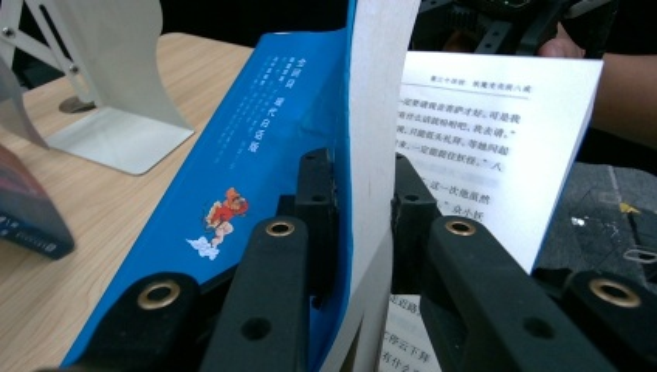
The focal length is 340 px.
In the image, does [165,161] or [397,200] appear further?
[165,161]

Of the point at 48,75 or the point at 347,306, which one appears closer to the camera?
the point at 347,306

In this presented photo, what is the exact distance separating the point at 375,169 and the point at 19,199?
28.6 centimetres

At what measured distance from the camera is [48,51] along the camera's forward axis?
1.119 ft

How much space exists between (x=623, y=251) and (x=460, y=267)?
4.611ft

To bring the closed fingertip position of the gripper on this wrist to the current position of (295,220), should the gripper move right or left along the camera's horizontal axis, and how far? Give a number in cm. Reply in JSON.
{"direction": "left", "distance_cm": 1.8}

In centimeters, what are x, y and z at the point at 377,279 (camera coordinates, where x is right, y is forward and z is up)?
(1.2, 8.3, -2.3)

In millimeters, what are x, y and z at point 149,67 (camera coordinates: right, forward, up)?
(-181, 338, 120)

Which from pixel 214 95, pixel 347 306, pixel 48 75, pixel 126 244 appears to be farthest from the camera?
pixel 48 75

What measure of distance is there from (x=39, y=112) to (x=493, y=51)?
482 mm

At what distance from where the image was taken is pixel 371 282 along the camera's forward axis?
0.08 m

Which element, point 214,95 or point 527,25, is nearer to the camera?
point 527,25

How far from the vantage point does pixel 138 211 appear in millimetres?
288

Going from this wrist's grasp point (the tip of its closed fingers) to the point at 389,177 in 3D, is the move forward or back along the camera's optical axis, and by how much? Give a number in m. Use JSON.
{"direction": "back", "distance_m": 0.024}

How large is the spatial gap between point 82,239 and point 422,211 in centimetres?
28.6

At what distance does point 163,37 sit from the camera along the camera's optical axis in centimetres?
57.6

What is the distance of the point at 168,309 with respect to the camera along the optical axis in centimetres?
5.5

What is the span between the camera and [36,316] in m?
0.22

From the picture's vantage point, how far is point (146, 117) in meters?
0.39

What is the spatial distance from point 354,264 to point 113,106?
430 mm

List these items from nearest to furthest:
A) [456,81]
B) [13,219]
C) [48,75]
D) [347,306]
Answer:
[347,306] < [456,81] < [13,219] < [48,75]

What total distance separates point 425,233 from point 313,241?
0.090 ft

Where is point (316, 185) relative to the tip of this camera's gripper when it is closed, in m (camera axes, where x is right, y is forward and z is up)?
(-0.013, -0.020, 0.002)

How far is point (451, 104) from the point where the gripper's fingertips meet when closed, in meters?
0.08

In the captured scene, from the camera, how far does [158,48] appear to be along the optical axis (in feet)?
1.78

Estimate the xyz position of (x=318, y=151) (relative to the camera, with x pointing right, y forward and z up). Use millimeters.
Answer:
(-4, 122, 13)

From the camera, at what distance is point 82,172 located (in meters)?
0.32
